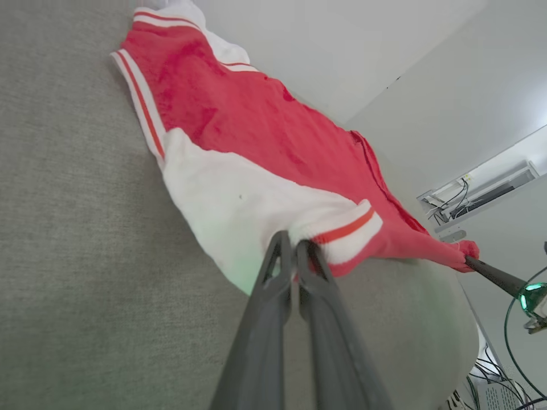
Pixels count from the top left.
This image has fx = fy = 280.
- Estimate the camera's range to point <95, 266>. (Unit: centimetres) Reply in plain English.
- Relative to the camera, point <95, 266> sits at a depth of 14.3 centimetres.
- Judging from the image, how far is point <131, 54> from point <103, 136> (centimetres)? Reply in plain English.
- The Euclidean distance from point <131, 54> to point <103, 136> measures 9.2 centimetres.
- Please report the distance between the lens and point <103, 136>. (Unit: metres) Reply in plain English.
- Looking through the camera, point <103, 136> is about 0.175 metres away.
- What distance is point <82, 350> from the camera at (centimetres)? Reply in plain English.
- Measured from the camera, point <82, 350> is 12.9 centimetres away.
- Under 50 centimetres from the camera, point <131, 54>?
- Yes
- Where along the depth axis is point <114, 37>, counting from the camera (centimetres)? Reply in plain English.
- The distance between the lens and point <114, 37> is 22.5 centimetres.
